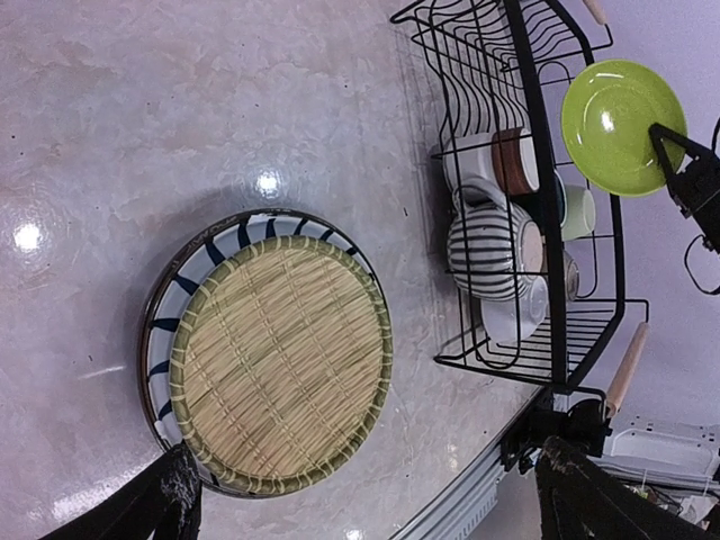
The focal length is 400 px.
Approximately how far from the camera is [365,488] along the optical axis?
13.88 inches

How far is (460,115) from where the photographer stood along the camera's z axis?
1.554 feet

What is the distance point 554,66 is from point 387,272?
0.45m

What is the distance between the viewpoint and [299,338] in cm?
27.1

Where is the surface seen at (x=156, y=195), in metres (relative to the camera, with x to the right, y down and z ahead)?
(-0.132, -0.049, 0.231)

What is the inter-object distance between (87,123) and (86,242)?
0.248ft

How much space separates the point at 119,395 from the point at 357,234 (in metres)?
0.23

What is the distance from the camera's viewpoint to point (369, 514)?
0.36 metres

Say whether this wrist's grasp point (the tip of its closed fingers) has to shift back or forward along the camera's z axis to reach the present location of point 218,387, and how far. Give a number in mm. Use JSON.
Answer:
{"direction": "forward", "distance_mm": 129}

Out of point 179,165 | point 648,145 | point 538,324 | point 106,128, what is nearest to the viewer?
point 106,128

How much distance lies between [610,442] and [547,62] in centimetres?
59.2

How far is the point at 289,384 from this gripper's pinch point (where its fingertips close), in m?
0.18

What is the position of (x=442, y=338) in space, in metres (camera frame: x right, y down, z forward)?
(0.091, 0.075, 0.436)

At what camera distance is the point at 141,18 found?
21.1 cm

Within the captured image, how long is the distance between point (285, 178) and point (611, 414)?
351mm

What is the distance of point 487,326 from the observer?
0.45m

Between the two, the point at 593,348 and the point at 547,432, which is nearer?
the point at 593,348

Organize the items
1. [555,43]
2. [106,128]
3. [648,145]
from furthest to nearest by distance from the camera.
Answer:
1. [555,43]
2. [648,145]
3. [106,128]

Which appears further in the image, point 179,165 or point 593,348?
point 593,348

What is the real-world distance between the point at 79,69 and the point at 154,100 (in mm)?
59

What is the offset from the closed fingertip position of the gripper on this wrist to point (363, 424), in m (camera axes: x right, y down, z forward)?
(0.001, 0.070, 0.204)

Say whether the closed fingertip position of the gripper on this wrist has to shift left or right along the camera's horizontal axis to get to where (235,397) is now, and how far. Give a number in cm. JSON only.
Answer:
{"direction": "left", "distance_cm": 8.0}

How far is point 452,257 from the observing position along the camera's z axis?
0.39 meters

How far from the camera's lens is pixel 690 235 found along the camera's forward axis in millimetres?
512

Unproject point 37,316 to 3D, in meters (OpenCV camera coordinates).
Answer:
(-0.189, 0.027, 0.178)

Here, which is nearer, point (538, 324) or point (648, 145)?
point (648, 145)

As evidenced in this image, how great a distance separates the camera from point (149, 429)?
0.22 meters
